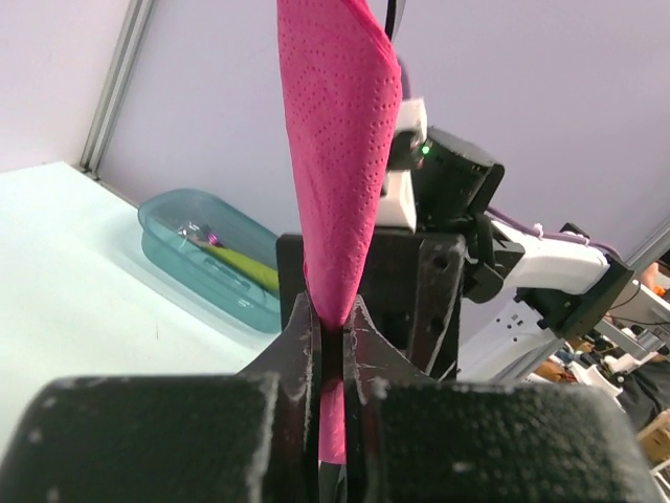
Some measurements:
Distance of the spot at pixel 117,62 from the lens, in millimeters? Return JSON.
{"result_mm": 786}
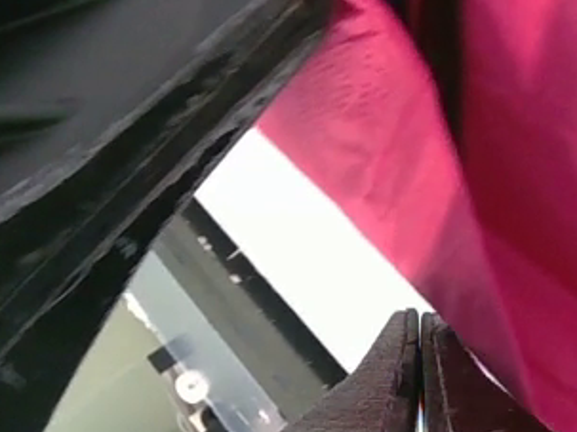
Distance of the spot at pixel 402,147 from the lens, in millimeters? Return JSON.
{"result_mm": 121}
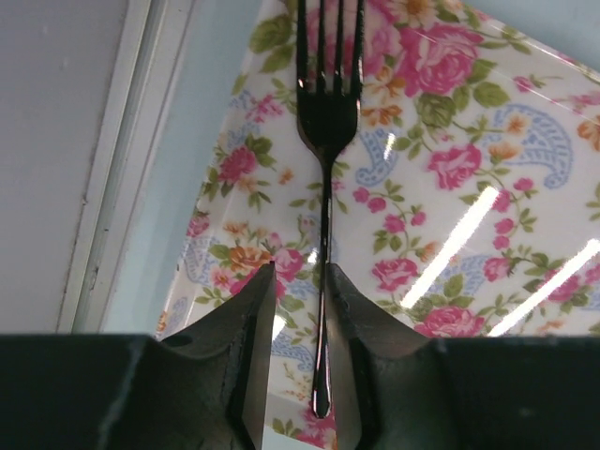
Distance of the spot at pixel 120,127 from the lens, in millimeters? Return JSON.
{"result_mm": 182}
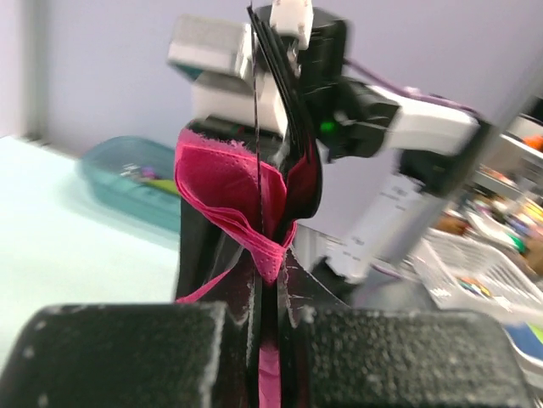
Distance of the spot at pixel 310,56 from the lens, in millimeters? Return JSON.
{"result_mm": 232}
